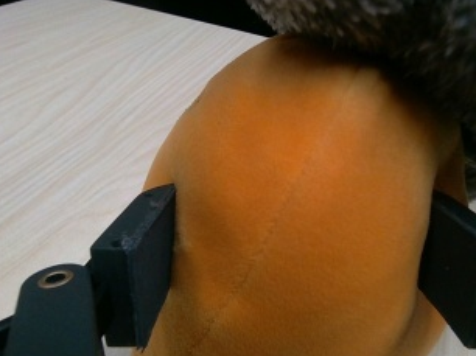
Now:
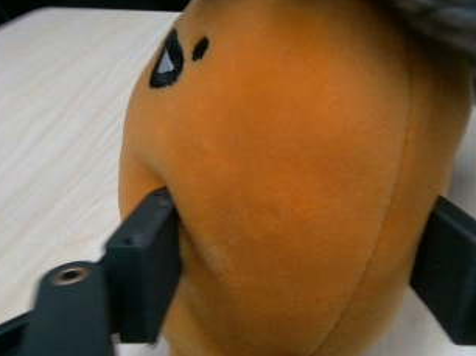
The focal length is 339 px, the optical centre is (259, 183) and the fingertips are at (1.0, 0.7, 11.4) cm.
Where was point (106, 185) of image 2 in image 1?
[124, 168]
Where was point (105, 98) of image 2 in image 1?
[125, 87]
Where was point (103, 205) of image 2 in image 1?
[120, 186]
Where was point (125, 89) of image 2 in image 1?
[145, 82]
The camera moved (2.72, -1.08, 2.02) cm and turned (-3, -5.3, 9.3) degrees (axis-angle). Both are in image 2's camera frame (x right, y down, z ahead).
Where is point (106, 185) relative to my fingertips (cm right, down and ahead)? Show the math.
Match in image 1: (124, 168)
Lens distortion: small
Corrected for the turn = (124, 168) rotated by (3, 5.3, -9.3) degrees = (157, 170)
Shift in x = 157 - 106 = 51 px
Pixels from centre = 157 - 259 = -102 px
Depth = (focal length · move right - pixels from centre · move ahead) / shift = (339 · 2.72 - (-102) · 2.02) / 51 = (922.08 - (-206.04)) / 51 = 1128.12 / 51 = 22.1 cm
Right of the camera = (x - centre x) · depth / focal length = (106 - 259) · 22.1 / 339 = -10.0 cm
Down from the camera = (y - centre y) · depth / focal length = (185 - 183) · 22.1 / 339 = 0.1 cm
Offset = (right, down, depth) - fingertips = (-10.0, 0.1, 22.1) - (1.0, 0.7, 11.4) = (-11.0, -0.6, 10.7) cm
If I closed now, would that point be between the fingertips? no
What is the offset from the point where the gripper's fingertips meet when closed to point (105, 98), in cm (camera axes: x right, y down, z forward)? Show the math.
Match in image 1: (125, 87)
Lens distortion: small
Corrected for the turn = (125, 87) rotated by (3, 5.3, -9.3) degrees = (144, 91)
Shift in x = 144 - 105 = 39 px
Pixels from centre = 144 - 259 = -115 px
Depth = (focal length · move right - pixels from centre · move ahead) / shift = (339 · 2.72 - (-115) · 2.02) / 39 = (922.08 - (-232.3)) / 39 = 1154.38 / 39 = 29.6 cm
Right of the camera ≈ -13.6 cm
Down from the camera ≈ -7.5 cm
Offset = (right, down, depth) - fingertips = (-13.6, -7.5, 29.6) - (1.0, 0.7, 11.4) = (-14.6, -8.2, 18.2) cm
If I closed now, would that point be between the fingertips? no
